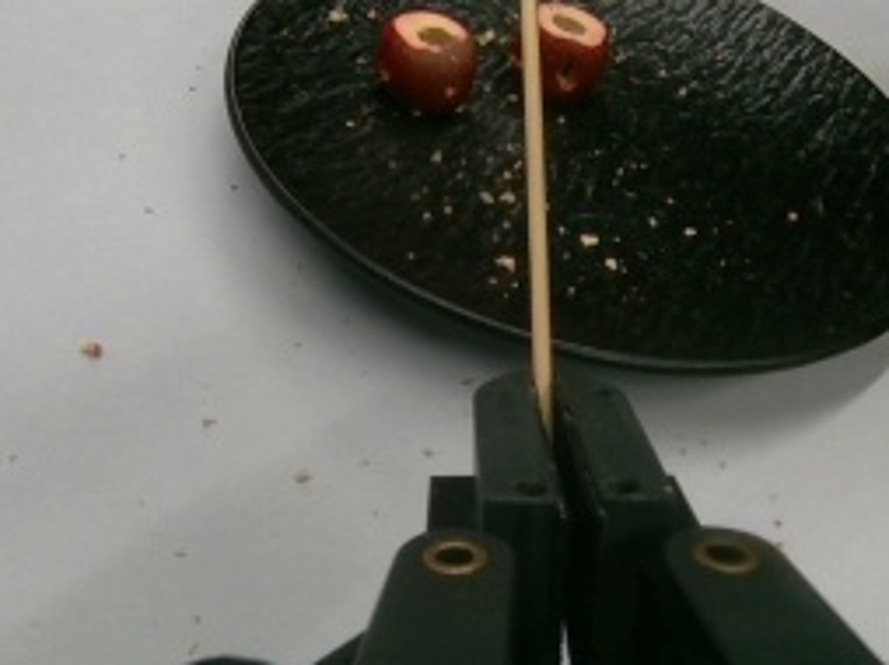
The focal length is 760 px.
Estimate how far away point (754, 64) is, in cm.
26.4
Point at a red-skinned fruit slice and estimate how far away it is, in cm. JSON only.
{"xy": [428, 47], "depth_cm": 21.2}
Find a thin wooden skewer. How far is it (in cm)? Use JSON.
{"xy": [547, 390], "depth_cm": 10.5}
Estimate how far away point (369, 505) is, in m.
0.155
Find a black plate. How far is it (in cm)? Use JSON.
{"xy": [747, 211], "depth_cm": 22.0}
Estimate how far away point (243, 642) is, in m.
0.135
